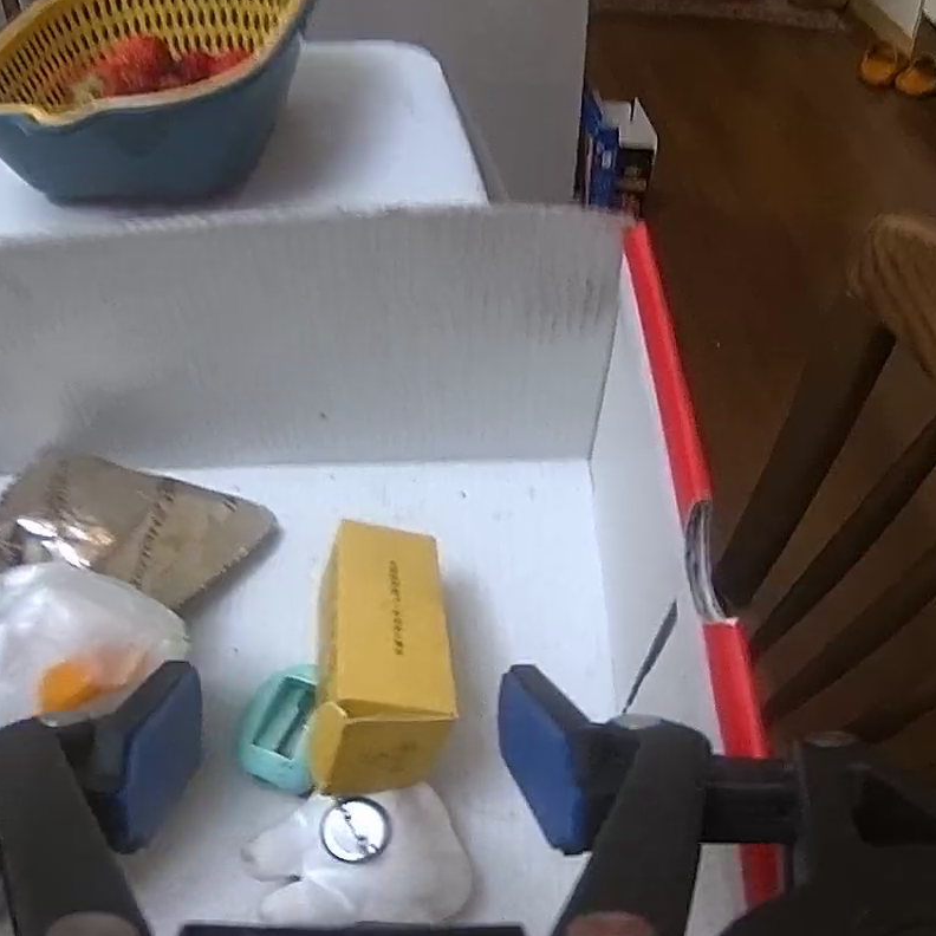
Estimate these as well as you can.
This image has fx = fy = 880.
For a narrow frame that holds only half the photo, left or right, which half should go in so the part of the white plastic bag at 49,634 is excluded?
Right

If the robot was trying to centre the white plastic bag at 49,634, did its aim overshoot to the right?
Yes

